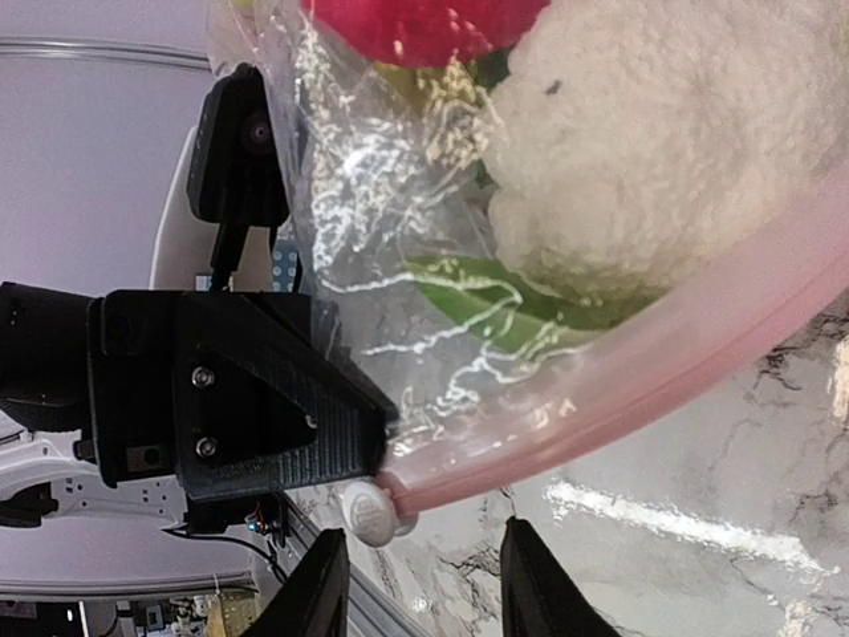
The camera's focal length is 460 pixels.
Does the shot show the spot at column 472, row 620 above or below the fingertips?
Below
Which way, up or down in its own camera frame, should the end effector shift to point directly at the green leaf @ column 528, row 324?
Up
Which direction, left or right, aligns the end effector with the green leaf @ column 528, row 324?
Right
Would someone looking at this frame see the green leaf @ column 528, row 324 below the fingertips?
No
